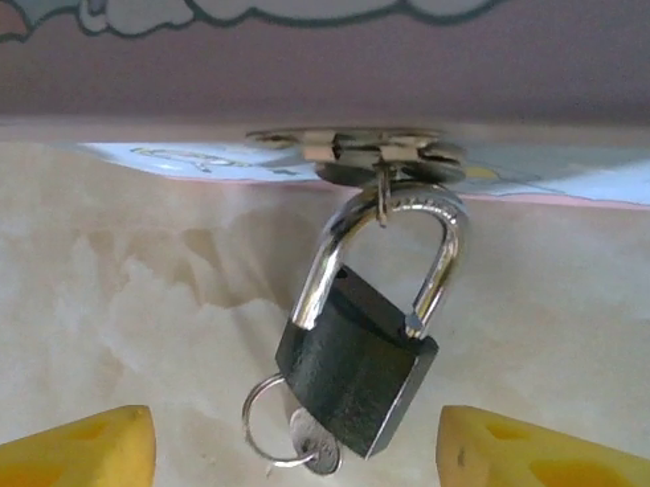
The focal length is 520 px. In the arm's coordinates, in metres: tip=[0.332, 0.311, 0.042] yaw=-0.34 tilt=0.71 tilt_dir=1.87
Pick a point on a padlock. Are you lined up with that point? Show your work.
Padlock: pixel (359, 375)
Spot straight below the gripper: (328, 414)
Gap right in the picture ≈ 0.008 m
Gap up in the picture ≈ 0.008 m
Picture right, in the arm's axes = (cos(yaw), sin(yaw)) = (cos(-0.34), sin(-0.34)) = (0.943, -0.333)
Picture up, in the arm's axes = (-sin(yaw), cos(yaw)) = (0.333, 0.943)
Move = gap right × picture right + gap up × picture up = 0.008 × (0.943, -0.333) + 0.008 × (0.333, 0.943) = (0.010, 0.005) m
New position = tip + move = (0.332, 0.311) + (0.010, 0.005) = (0.342, 0.316) m
Distance to move = √(0.010² + 0.005²) = 0.011 m
Lined up (within 0.02 m)? 0.011 < 0.02, so yes
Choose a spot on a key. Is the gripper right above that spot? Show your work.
Key: pixel (317, 449)
Spot straight below the gripper: (328, 414)
Gap right in the picture ≈ -0.010 m
Gap up in the picture ≈ -0.013 m
Picture right, in the arm's axes = (cos(yaw), sin(yaw)) = (cos(-0.34), sin(-0.34)) = (0.943, -0.333)
Picture up, in the arm's axes = (-sin(yaw), cos(yaw)) = (0.333, 0.943)
Move = gap right × picture right + gap up × picture up = -0.010 × (0.943, -0.333) + (-0.013) × (0.333, 0.943) = (-0.014, -0.009) m
New position = tip + move = (0.332, 0.311) + (-0.014, -0.009) = (0.318, 0.302) m
Distance to move = √((-0.014)² + (-0.009)²) = 0.017 m
Lined up (within 0.02 m)? 0.017 < 0.02, so yes
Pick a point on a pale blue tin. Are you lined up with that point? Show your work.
Pale blue tin: pixel (268, 58)
Spot straight below the gripper: (328, 414)
Gap right in the picture ≈ 0.017 m (as if seen from straight overhead; perspective puts the point's pixel left of the landing spot)
Gap up in the picture ≈ 0.048 m
Picture right, in the arm's axes = (cos(yaw), sin(yaw)) = (cos(-0.34), sin(-0.34)) = (0.943, -0.333)
Picture up, in the arm's axes = (-sin(yaw), cos(yaw)) = (0.333, 0.943)
Move = gap right × picture right + gap up × picture up = 0.017 × (0.943, -0.333) + 0.048 × (0.333, 0.943) = (0.032, 0.040) m
New position = tip + move = (0.332, 0.311) + (0.032, 0.040) = (0.364, 0.351) m
Distance to move = √(0.032² + 0.040²) = 0.051 m
Lined up (within 0.02 m)? 0.051 ≥ 0.02, so no
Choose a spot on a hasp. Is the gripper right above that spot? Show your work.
Hasp: pixel (379, 151)
Spot straight below the gripper: (328, 414)
Gap right in the picture ≈ 0.023 m
Gap up in the picture ≈ 0.042 m
Picture right, in the arm's axes = (cos(yaw), sin(yaw)) = (cos(-0.34), sin(-0.34)) = (0.943, -0.333)
Picture up, in the arm's axes = (-sin(yaw), cos(yaw)) = (0.333, 0.943)
Move = gap right × picture right + gap up × picture up = 0.023 × (0.943, -0.333) + 0.042 × (0.333, 0.943) = (0.036, 0.032) m
New position = tip + move = (0.332, 0.311) + (0.036, 0.032) = (0.368, 0.343) m
Distance to move = √(0.036² + 0.032²) = 0.048 m
Lined up (within 0.02 m)? 0.048 ≥ 0.02, so no
